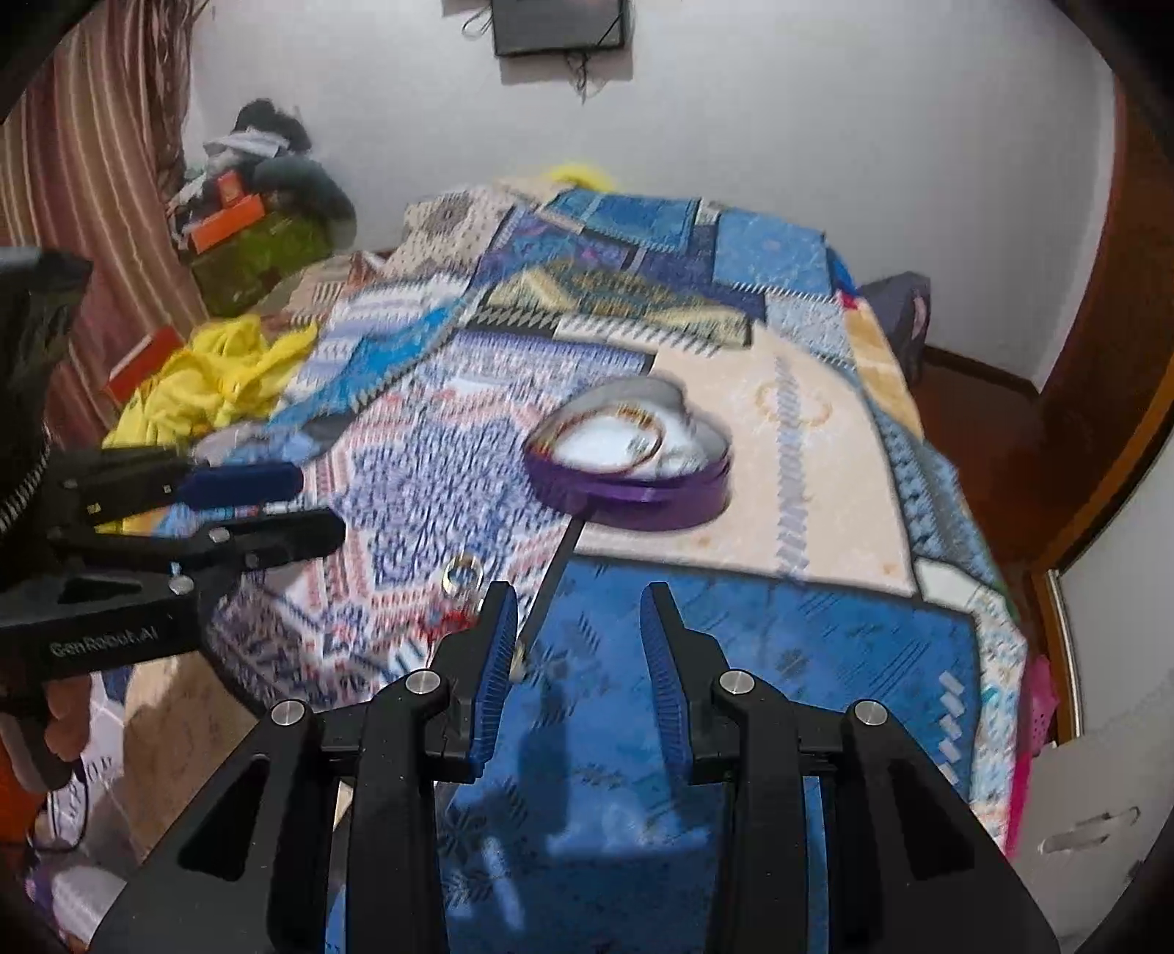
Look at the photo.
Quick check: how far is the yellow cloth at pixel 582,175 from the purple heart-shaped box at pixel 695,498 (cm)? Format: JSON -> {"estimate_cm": 143.5}
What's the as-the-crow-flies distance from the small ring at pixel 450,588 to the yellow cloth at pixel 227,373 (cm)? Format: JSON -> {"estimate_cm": 59.7}
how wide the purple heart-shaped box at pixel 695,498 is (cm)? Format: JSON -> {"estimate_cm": 9.7}
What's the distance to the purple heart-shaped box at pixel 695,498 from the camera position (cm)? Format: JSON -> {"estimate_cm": 19.8}
